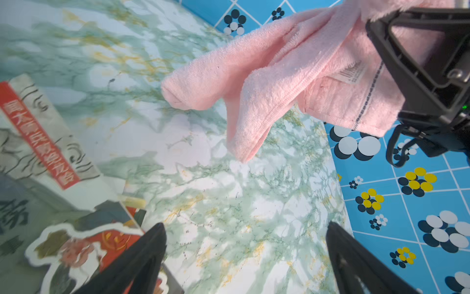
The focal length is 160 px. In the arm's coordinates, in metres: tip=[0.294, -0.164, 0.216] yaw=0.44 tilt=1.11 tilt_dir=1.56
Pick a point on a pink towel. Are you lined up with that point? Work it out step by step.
Pink towel: pixel (279, 76)
Where the gripper would land if lowered straight down: (148, 229)
Error right in the image ≈ 0.035 m
Error up in the image ≈ 0.126 m
Image right, in the arm's axes = (cos(yaw), sin(yaw)) = (cos(0.44), sin(0.44)) = (0.905, 0.426)
Image up, in the arm's axes = (-sin(yaw), cos(yaw)) = (-0.426, 0.905)
Move = error right × image right + error up × image up = 0.035 × (0.905, 0.426) + 0.126 × (-0.426, 0.905) = (-0.022, 0.129) m
Goal = tip + move = (0.294, -0.164) + (-0.022, 0.129) = (0.272, -0.035) m
Length of the move = √((-0.022)² + 0.129²) = 0.131 m
Lined up (within 0.02 m)? 0.131 ≥ 0.02, so no
